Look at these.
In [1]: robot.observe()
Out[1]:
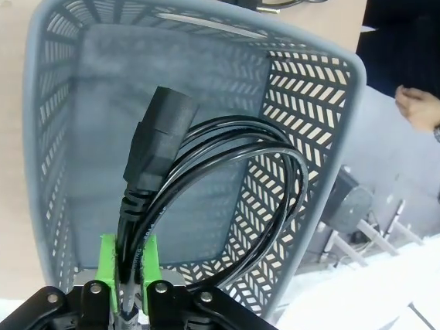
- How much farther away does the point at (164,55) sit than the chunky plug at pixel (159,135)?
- 15 centimeters.
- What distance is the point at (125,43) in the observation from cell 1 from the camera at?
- 24 centimeters.
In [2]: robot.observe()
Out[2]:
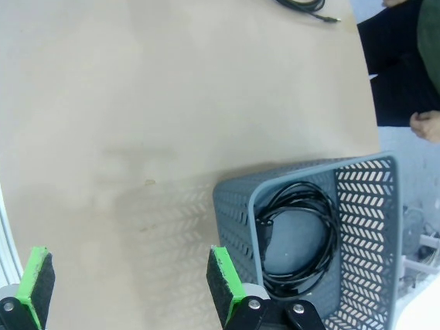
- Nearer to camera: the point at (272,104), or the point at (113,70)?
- The point at (113,70).
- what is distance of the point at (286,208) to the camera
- 33 centimeters.
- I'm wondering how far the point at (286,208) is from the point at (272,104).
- 13 centimeters.
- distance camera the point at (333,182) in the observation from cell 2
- 38 centimeters.
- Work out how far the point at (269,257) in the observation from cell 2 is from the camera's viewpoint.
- 35 centimeters.
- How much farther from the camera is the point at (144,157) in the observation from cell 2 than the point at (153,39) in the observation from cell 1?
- 7 centimeters.
